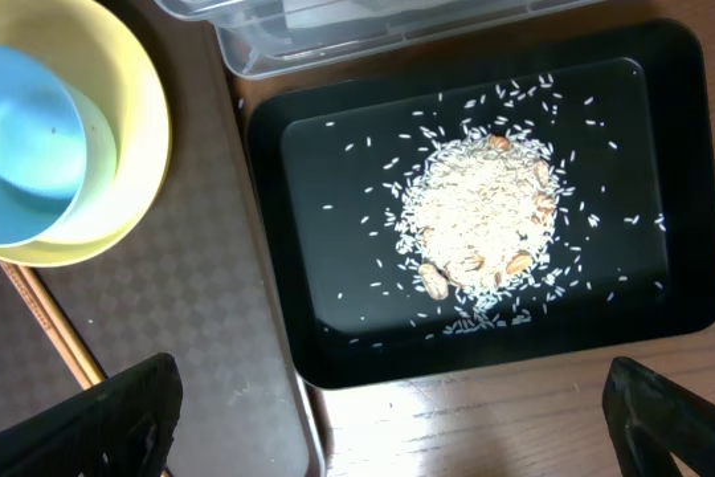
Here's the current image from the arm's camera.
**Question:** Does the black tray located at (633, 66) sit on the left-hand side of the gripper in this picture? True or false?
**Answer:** False

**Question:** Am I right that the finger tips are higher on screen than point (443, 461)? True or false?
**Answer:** True.

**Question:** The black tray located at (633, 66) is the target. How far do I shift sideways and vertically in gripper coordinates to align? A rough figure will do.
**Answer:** 16 centimeters right, then 6 centimeters up.

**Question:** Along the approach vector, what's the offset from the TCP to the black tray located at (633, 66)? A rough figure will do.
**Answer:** Roughly 23 centimeters.

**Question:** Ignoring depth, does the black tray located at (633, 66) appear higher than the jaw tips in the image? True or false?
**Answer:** True.

